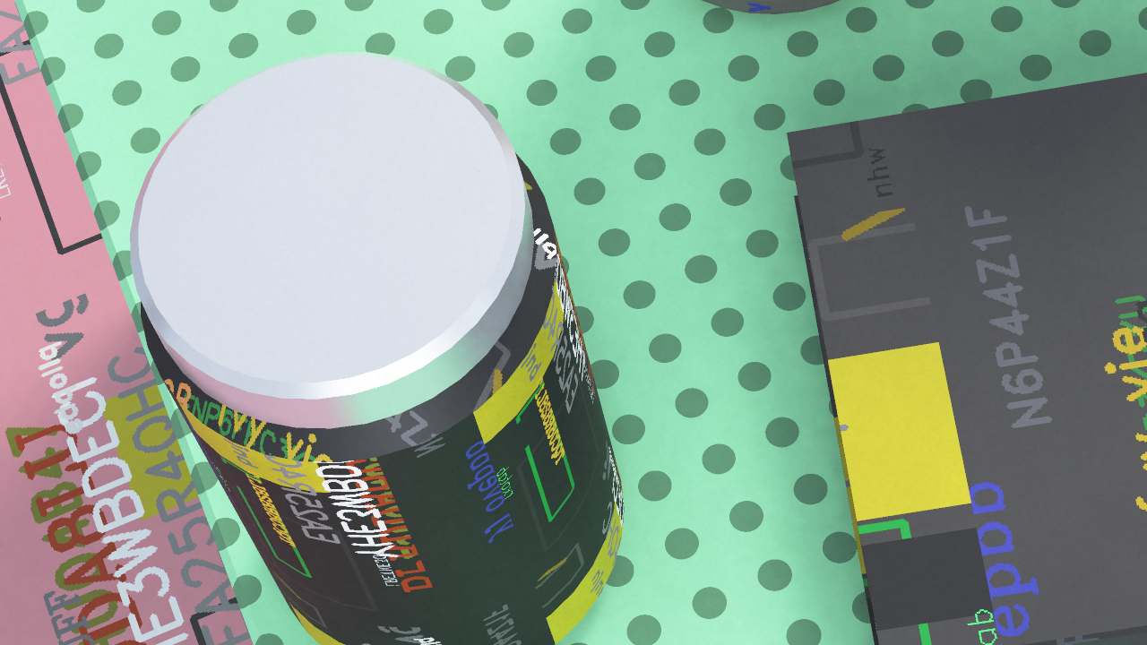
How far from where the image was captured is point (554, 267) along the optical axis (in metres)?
0.493

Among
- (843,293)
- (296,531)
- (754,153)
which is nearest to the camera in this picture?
(296,531)

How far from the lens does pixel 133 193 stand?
2.119 feet

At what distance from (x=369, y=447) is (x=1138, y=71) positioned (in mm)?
231

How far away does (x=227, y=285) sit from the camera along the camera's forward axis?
0.476 meters

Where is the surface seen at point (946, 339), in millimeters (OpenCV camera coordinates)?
(75, 3, 571)

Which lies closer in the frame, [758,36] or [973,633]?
[973,633]

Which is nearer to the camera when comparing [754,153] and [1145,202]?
[1145,202]

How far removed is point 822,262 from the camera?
22.96 inches

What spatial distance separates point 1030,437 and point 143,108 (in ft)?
0.741

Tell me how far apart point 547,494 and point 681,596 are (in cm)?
6.7

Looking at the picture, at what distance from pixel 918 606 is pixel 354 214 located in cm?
14.2

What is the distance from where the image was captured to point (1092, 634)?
1.765 feet

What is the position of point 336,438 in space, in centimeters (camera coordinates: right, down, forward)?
(-4.0, 2.0, 47.9)

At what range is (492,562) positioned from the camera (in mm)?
529

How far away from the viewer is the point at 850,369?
0.571 meters

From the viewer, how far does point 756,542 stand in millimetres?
585

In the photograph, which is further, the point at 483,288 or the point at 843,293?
the point at 843,293

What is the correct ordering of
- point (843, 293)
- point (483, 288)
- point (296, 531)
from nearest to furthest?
point (483, 288)
point (296, 531)
point (843, 293)

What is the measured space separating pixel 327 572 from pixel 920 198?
5.95 inches

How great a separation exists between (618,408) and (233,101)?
0.142m

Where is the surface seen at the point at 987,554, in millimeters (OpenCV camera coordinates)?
(80, 45, 548)

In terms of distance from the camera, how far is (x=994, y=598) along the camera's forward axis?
54.3 centimetres
